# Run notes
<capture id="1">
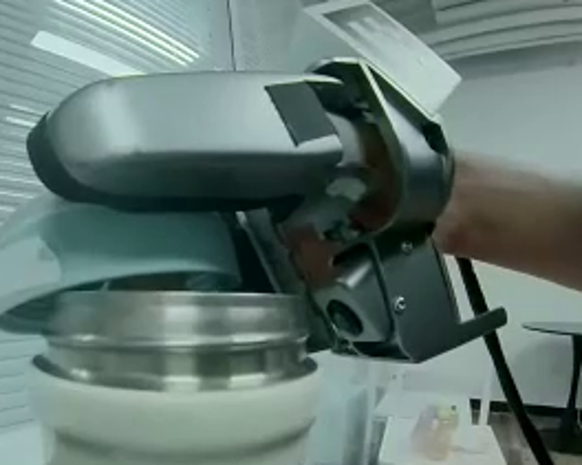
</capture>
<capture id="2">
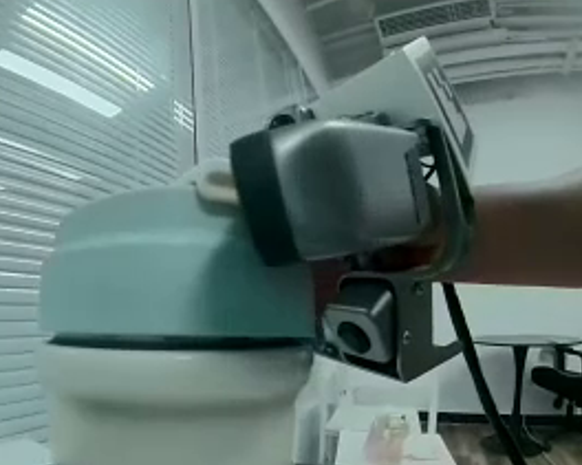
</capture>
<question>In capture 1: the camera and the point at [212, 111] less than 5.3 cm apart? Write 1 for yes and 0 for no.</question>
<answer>0</answer>
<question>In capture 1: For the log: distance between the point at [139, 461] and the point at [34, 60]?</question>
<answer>approximately 56.9 cm</answer>
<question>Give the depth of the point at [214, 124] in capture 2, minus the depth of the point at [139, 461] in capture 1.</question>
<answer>90.0 cm</answer>
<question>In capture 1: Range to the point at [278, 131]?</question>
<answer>approximately 8.9 cm</answer>
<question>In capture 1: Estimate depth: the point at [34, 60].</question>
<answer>approximately 38.6 cm</answer>
